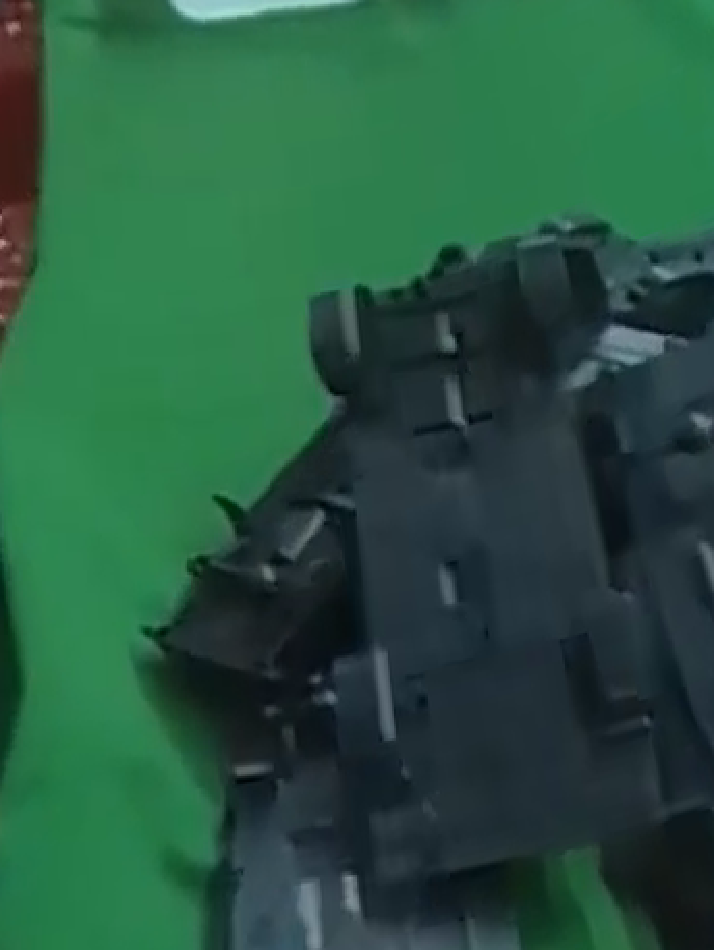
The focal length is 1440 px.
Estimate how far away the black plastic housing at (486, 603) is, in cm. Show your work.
Edge pixels: (474, 265), (561, 850)
Physical span ≈ 16.6 cm
Apparent span = √((561 - 474)² + (850 - 265)²) = 591 px
Depth = focal length · physical span / apparent span = 1440 · 16.6 / 591 = 40.4 cm
